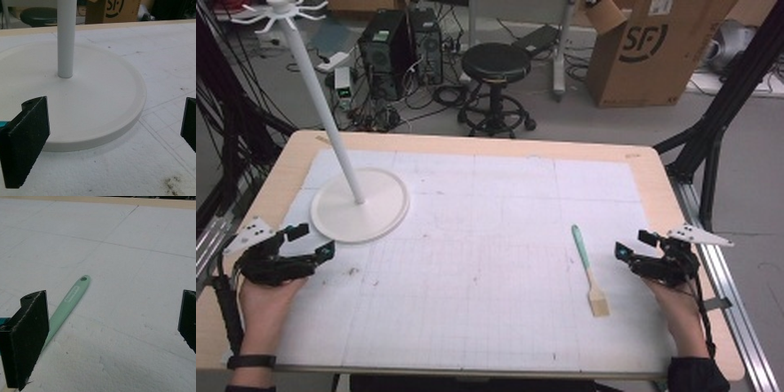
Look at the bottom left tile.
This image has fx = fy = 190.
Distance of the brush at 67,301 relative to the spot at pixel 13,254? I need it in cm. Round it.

15 cm

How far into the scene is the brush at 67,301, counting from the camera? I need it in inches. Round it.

8 in

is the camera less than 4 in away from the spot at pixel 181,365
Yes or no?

no

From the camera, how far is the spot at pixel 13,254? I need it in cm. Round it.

29 cm

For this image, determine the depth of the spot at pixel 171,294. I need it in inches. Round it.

7 in

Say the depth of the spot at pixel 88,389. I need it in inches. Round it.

5 in

